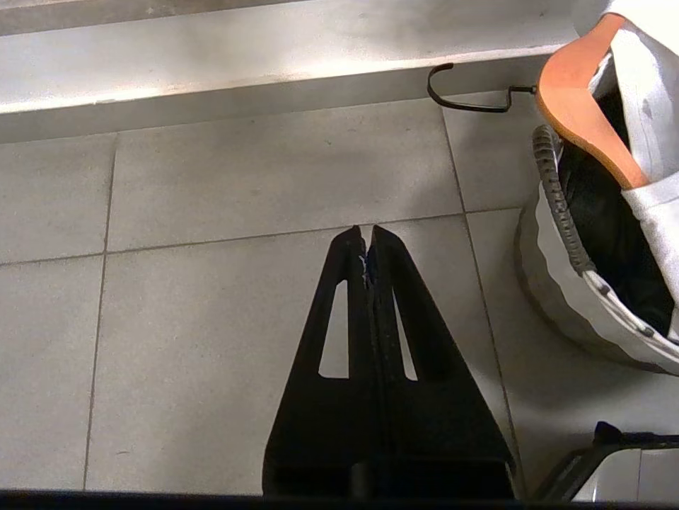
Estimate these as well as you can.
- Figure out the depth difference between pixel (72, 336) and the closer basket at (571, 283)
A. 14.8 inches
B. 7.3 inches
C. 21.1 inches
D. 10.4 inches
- D
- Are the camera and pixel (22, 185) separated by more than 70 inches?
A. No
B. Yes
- A
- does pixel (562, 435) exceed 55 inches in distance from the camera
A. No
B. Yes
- A
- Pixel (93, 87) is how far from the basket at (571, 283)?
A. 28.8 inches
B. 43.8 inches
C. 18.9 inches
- A
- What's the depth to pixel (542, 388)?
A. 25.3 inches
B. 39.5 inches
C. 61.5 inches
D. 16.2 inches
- A
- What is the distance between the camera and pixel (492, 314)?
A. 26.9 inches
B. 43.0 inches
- A
